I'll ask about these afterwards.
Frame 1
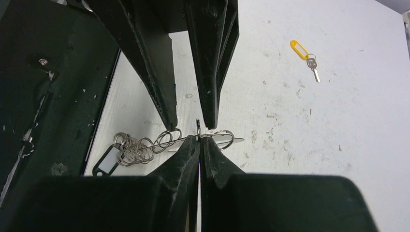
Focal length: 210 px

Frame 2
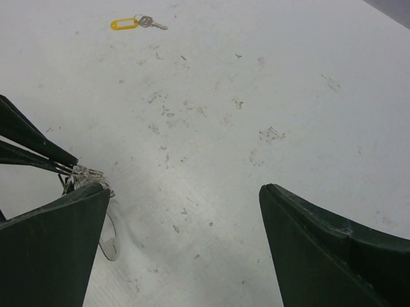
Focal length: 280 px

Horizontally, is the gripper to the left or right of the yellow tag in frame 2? Right.
